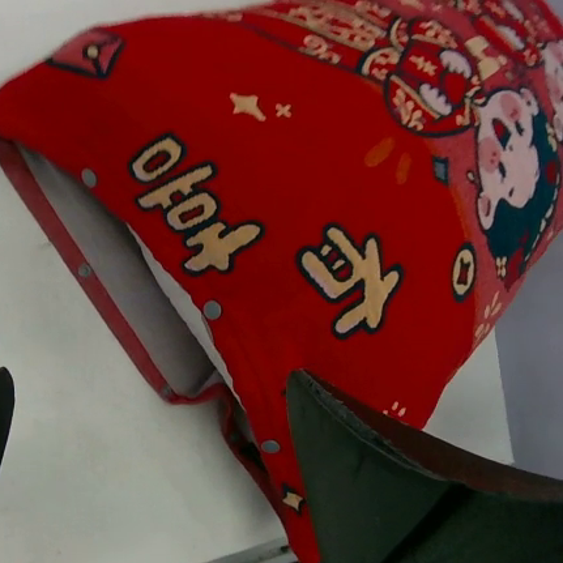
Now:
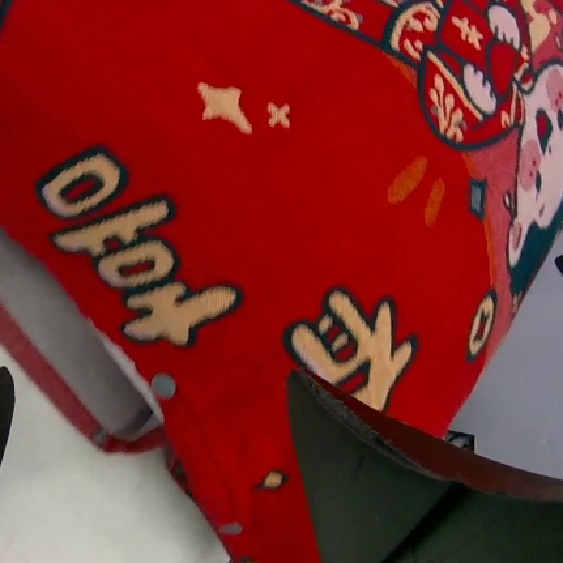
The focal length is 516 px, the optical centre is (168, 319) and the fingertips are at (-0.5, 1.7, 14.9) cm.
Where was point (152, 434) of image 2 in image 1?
[208, 390]
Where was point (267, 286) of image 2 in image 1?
[282, 221]
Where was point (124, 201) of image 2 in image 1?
[184, 167]
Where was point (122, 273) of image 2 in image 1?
[182, 219]
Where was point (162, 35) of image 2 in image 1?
[207, 68]
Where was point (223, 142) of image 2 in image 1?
[247, 126]
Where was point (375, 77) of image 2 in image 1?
[352, 90]
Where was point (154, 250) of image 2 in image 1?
[203, 199]
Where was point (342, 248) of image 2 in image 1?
[334, 196]
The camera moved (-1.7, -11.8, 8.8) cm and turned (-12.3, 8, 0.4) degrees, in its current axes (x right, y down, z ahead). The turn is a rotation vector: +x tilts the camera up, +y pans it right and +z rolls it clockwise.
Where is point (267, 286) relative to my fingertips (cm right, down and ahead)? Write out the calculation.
In image 1: (282, 221)
Lens distortion: small
Corrected for the turn = (282, 221) rotated by (12.3, -8, -0.4) degrees = (212, 102)
Shift in y = 102 - 286 = -184 px
Pixels from centre = 102 - 319 = -217 px
Depth = (focal length * move down - pixels from centre * move ahead) / shift = (516 * (-11.8) - (-217) * 8.8) / (-184) = (-6088.8 - (-1909.6)) / (-184) = -4179.2 / (-184) = 22.7 cm
Right of the camera = (x - centre x) * depth / focal length = (267 - 168) * 22.7 / 516 = 4.4 cm
Down from the camera = (y - centre y) * depth / focal length = (286 - 319) * 22.7 / 516 = -1.5 cm
Offset = (right, down, depth) - fingertips = (4.4, -1.5, 22.7) - (-0.5, 1.7, 14.9) = (4.9, -3.2, 7.8) cm
Between the fingers? no
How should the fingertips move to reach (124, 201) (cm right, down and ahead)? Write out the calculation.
In image 1: (184, 167)
Lens distortion: small
Corrected for the turn = (184, 167) rotated by (12.3, -8, -0.4) degrees = (108, 35)
Shift in y = 35 - 201 = -166 px
Pixels from centre = 35 - 319 = -284 px
Depth = (focal length * move down - pixels from centre * move ahead) / shift = (516 * (-11.8) - (-284) * 8.8) / (-166) = (-6088.8 - (-2499.2)) / (-166) = -3589.6 / (-166) = 21.6 cm
Right of the camera = (x - centre x) * depth / focal length = (124 - 168) * 21.6 / 516 = -1.8 cm
Down from the camera = (y - centre y) * depth / focal length = (201 - 319) * 21.6 / 516 = -4.9 cm
Offset = (right, down, depth) - fingertips = (-1.8, -4.9, 21.6) - (-0.5, 1.7, 14.9) = (-1.3, -6.6, 6.7) cm
Between the fingers? no
